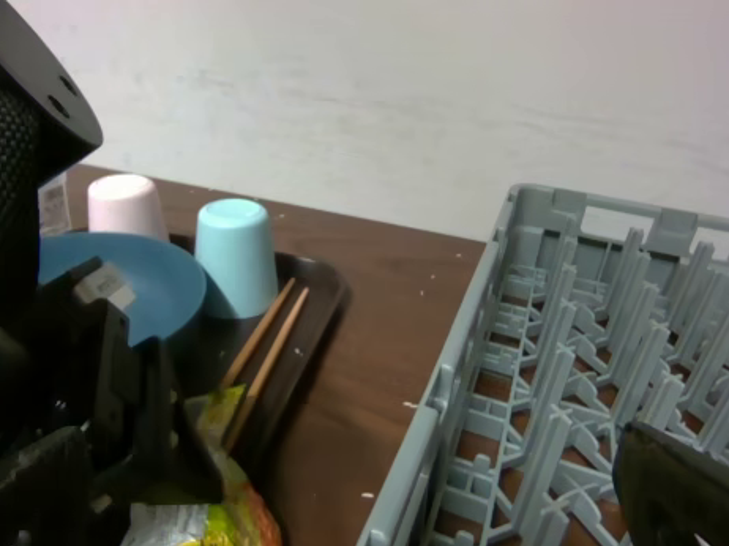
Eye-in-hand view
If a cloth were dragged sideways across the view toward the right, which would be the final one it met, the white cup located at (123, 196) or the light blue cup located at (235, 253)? The light blue cup.
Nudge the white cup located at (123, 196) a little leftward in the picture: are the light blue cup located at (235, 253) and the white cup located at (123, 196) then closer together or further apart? Further apart.
